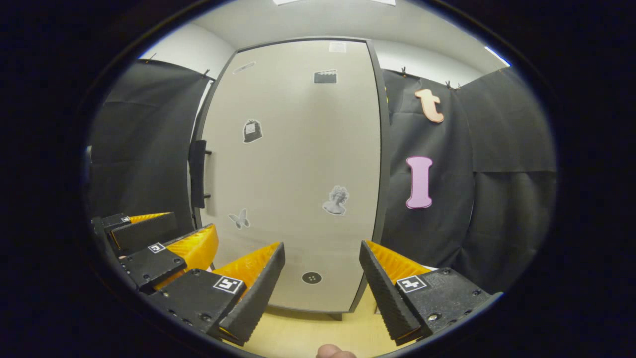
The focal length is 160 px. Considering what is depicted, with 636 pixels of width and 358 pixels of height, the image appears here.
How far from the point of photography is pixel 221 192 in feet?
0.889

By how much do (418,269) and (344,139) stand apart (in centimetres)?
22.8

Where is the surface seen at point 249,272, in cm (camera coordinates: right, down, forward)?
(-4.9, 7.1, 8.8)

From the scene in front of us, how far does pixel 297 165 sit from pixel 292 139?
0.051m

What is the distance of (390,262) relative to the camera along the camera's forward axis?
101 millimetres

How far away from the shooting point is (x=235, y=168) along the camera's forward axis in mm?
267

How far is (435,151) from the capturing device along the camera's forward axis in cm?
72.8

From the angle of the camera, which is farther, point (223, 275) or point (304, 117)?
point (304, 117)

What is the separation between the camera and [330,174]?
25.4 cm

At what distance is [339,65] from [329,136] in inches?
7.51

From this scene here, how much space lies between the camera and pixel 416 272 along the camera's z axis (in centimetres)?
7.9

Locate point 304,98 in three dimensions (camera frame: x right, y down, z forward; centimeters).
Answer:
(-2.8, -17.5, 25.1)

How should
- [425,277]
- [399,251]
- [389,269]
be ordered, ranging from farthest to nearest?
[399,251] > [389,269] > [425,277]

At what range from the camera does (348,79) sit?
243mm

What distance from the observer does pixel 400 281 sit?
6.9 cm

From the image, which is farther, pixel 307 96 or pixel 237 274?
pixel 307 96

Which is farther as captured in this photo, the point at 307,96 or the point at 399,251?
the point at 399,251

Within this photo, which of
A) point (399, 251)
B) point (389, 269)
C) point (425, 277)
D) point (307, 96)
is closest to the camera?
point (425, 277)

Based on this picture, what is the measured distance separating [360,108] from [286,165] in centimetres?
17.1

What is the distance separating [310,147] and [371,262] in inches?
8.24

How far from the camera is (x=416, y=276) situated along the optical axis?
0.069 metres

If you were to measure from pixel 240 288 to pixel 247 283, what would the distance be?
0.014 metres

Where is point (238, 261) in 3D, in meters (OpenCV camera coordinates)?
(-0.064, 0.070, 0.100)
